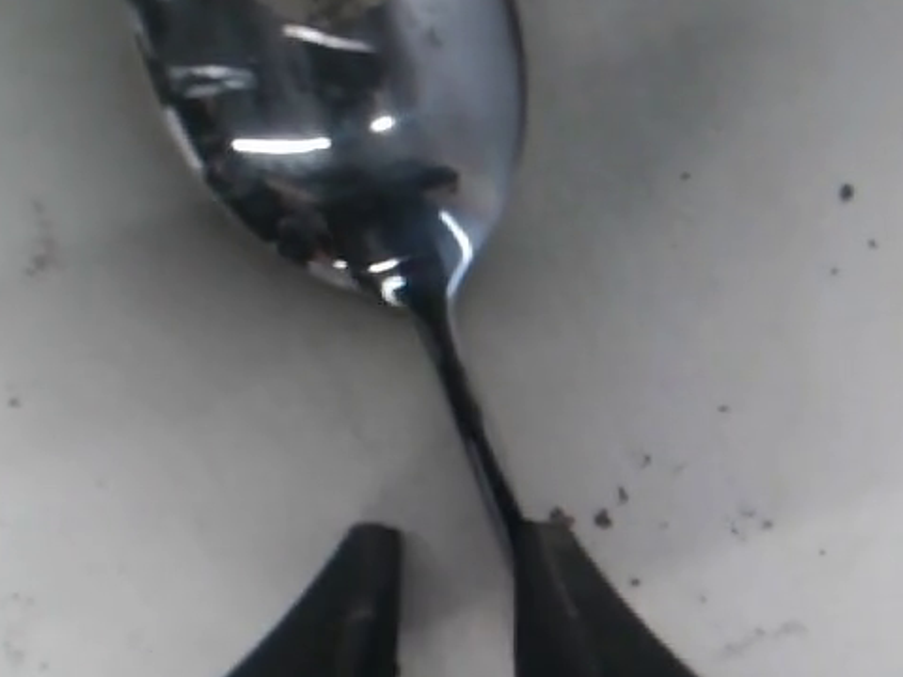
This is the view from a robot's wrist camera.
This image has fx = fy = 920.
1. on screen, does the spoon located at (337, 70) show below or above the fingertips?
In the image, the spoon located at (337, 70) is above the fingertips.
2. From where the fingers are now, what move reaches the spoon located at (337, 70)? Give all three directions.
It needs 1.3 centimeters left, 6.5 centimeters up and 0.4 centimeters back.
